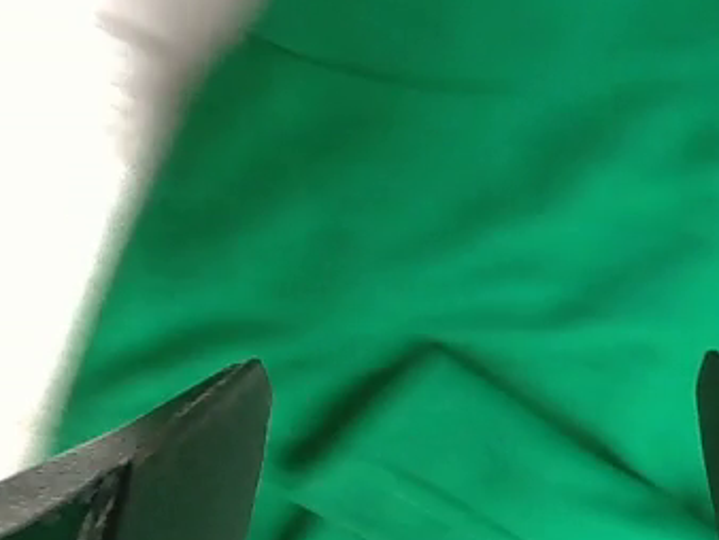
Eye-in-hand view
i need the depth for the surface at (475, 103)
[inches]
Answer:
Approx. 6.7 inches
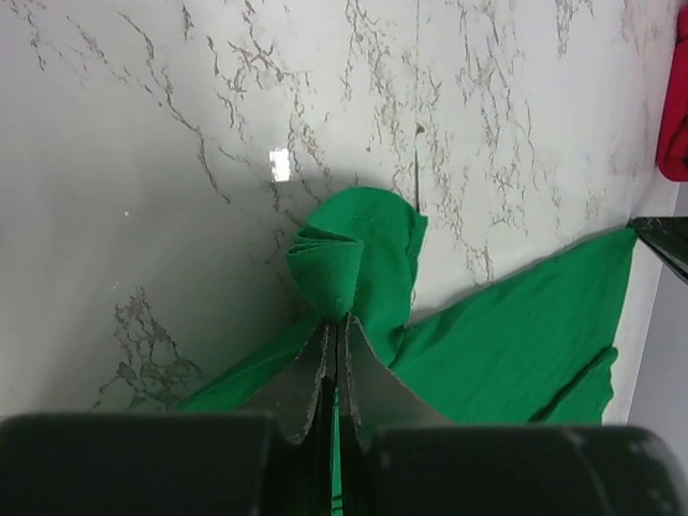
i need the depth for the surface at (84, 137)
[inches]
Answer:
Approx. 5.7 inches
